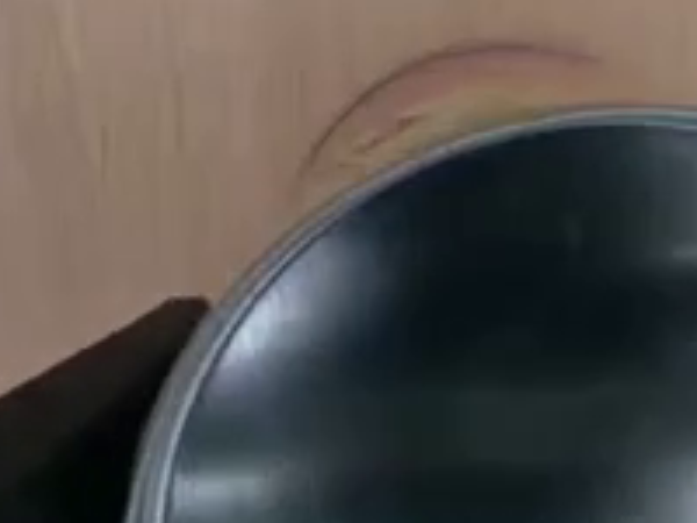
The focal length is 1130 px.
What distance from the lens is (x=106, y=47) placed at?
0.17 meters

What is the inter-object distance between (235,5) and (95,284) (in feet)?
0.15

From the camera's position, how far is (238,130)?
6.75 inches

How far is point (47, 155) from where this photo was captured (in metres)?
0.17

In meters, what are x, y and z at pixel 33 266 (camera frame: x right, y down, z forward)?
(-0.046, 0.000, 0.175)

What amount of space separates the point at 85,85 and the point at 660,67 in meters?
0.09

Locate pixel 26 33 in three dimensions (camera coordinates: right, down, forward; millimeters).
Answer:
(-46, -33, 166)

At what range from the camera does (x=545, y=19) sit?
0.17 m

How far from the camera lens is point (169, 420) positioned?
0.272 feet

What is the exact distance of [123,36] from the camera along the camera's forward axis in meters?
0.17

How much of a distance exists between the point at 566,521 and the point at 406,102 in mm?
96

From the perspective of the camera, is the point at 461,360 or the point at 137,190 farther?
the point at 137,190

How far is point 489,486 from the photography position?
0.277ft

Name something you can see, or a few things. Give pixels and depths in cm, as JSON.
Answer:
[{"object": "silver-topped can", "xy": [615, 427], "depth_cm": 8.4}]

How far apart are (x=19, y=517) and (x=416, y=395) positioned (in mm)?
28

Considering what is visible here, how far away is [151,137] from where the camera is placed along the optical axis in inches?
6.73

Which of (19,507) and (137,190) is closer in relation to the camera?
(19,507)
